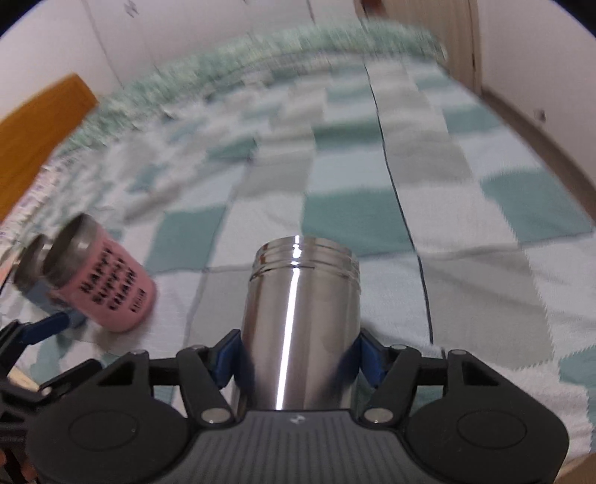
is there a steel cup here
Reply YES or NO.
YES

